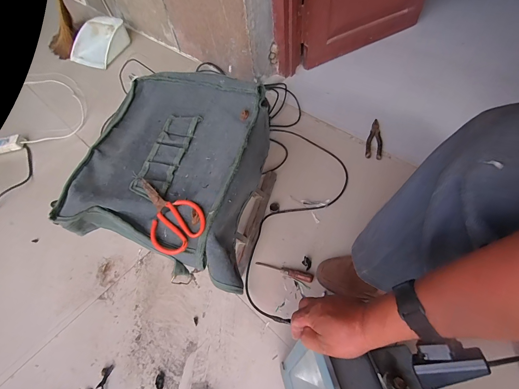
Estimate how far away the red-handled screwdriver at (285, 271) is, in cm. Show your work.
Opposite edges: (255, 264), (313, 277)
Physical span across the view ≈ 15.0 cm
Span in pixels = √((313 - 255)² + (277 - 264)²) = 59 px
Focal length ≈ 270 px
Distance = focal length · physical span / span in pixels = 270 · 15.0 / 59 = 68.6 cm
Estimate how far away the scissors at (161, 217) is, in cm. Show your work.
Opposite edges: (142, 179), (181, 252)
Physical span across the view ≈ 14.2 cm
Span in pixels = √((181 - 142)² + (252 - 179)²) = 83 px
Distance = focal length · physical span / span in pixels = 270 · 14.2 / 83 = 46.2 cm
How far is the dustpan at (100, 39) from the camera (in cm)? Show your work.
Opposite edges: (73, 42), (130, 42)
Physical span across the view ≈ 27.9 cm
Span in pixels = 130 - 73 = 57 px
Distance = focal length · physical span / span in pixels = 270 · 27.9 / 57 = 132.2 cm
